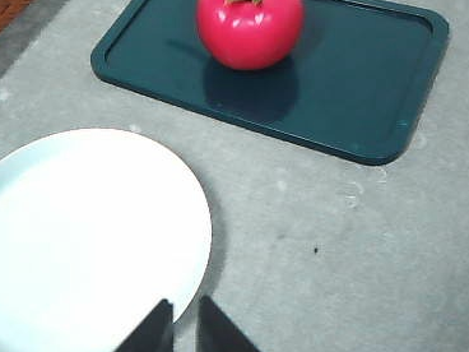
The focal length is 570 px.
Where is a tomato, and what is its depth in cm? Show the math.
Pixel: (250, 14)
Edge pixels: (196, 22), (303, 11)
Span in the image = √((303 - 196)² + (22 - 11)²) = 108 px
True span ≈ 8.1 cm
Distance = focal length · true span / span in the image = 570 · 8.1 / 108 = 42.8 cm
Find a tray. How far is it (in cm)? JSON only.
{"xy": [346, 97], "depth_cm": 44.1}
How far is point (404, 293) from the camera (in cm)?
35.6
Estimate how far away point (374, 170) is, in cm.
40.8
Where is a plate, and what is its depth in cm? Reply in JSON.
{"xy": [86, 228], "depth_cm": 39.9}
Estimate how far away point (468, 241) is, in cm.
37.1
